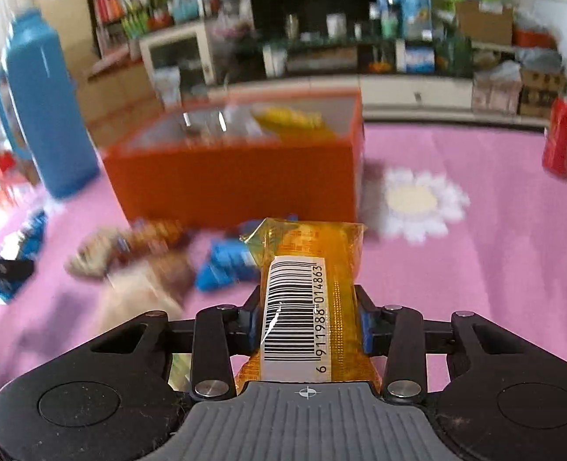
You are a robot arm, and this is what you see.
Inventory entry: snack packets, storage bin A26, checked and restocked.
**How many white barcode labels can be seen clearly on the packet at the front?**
One barcode label

**Which of the orange box near x=239, y=179 or the orange barcode packet near x=310, y=297 is the shorter distance from the camera? Reply in plain English.**
Of the orange box near x=239, y=179 and the orange barcode packet near x=310, y=297, the lower depth value goes to the orange barcode packet.

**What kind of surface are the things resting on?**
A pink or light purple tabletop

**Report the depth value at point x=79, y=11. Reply in plain English.**
Point x=79, y=11 lies at roughly 171.9 centimetres from the camera.

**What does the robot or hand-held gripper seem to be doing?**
It seems to be picking up or moving a shiny packet with a barcode on it.

**For this image, determine the depth of the table near x=502, y=271. Reply in plain English.**
The distance between the lens and the table near x=502, y=271 is 25.4 centimetres.

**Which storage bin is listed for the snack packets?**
The snack packets are listed in storage bin A26.

**Could you check if point x=96, y=295 is closer to the camera than 57 centimetres? Return a boolean.**
True

